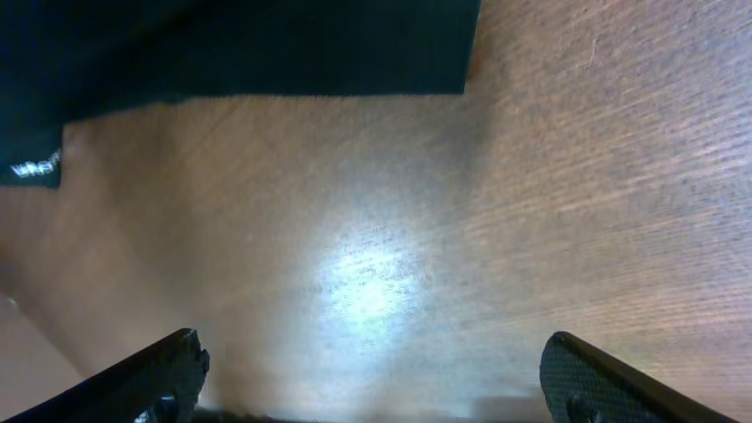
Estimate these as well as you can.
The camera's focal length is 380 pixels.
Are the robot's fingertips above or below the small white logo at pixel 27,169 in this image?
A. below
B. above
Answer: A
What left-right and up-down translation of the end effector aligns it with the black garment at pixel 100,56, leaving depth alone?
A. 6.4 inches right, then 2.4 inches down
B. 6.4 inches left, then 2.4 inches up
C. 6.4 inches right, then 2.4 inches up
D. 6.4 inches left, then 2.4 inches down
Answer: B
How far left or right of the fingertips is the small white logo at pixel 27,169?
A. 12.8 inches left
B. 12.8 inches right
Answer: A
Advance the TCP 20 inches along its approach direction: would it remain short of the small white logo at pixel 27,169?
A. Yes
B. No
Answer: B
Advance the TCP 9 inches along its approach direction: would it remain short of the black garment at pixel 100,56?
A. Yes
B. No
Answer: B
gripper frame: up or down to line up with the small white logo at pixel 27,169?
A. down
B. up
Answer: A
